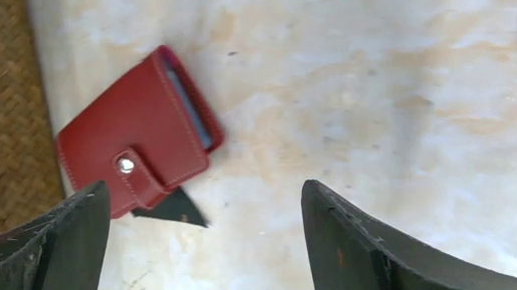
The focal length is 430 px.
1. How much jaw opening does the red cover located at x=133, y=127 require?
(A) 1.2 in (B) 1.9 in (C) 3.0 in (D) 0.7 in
C
